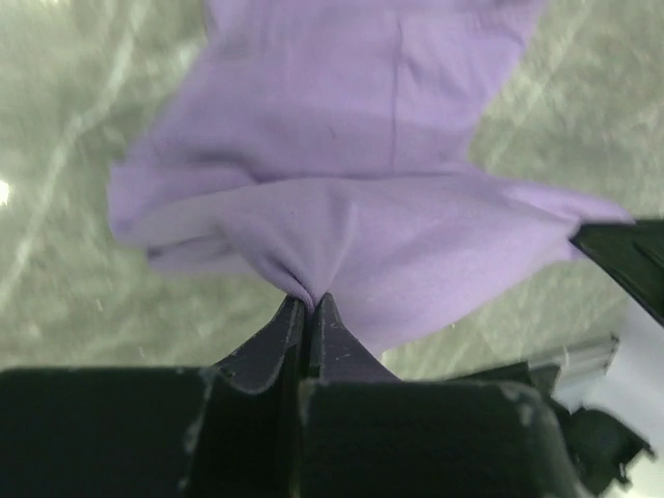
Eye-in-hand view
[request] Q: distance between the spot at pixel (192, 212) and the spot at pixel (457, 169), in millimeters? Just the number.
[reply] 194
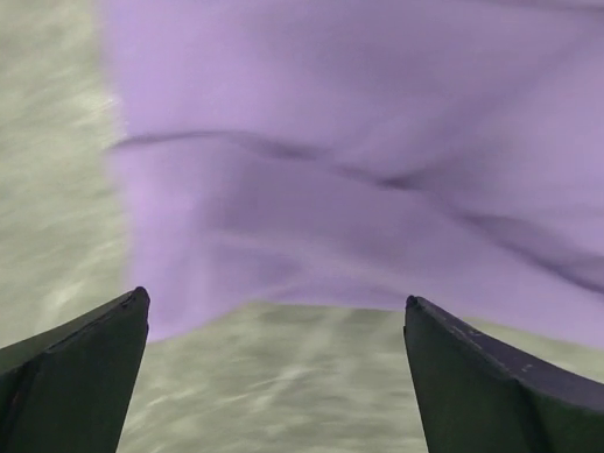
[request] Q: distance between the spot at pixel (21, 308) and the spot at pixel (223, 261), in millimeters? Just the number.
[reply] 121
